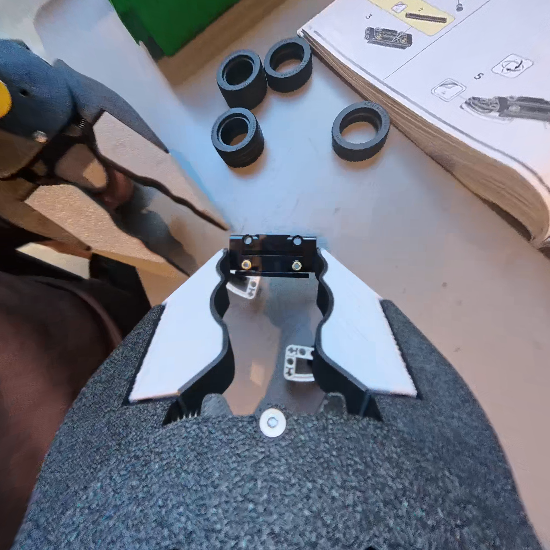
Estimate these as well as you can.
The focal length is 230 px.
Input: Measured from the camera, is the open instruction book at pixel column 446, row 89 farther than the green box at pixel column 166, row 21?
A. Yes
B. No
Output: B
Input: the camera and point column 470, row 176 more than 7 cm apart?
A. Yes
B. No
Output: A
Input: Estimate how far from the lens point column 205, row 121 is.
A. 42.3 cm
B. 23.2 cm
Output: B
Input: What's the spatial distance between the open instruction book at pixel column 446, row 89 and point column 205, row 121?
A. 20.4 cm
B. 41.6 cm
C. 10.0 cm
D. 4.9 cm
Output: A
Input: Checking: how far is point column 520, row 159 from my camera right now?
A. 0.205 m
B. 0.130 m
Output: B
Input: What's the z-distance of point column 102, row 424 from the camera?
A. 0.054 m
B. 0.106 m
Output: A
